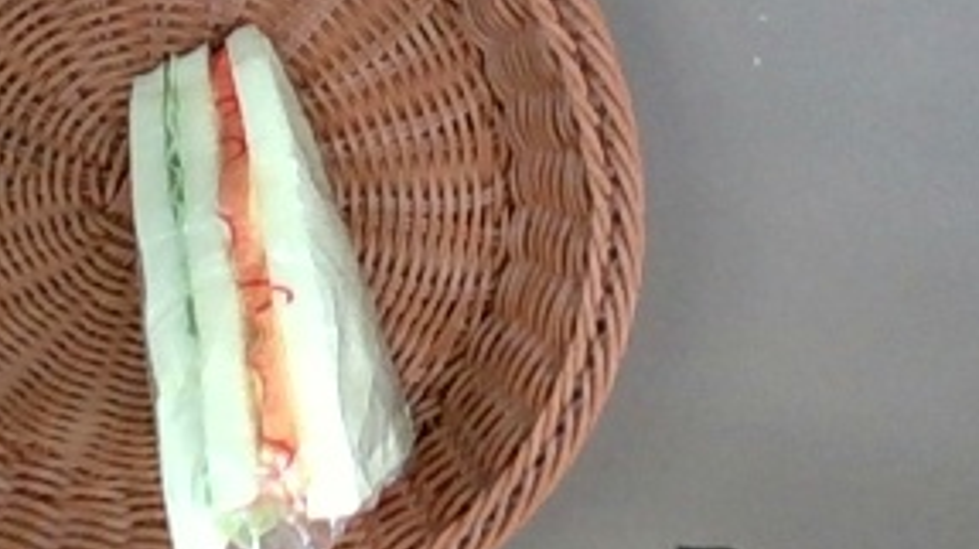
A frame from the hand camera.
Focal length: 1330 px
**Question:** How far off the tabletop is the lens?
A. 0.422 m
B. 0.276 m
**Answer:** A

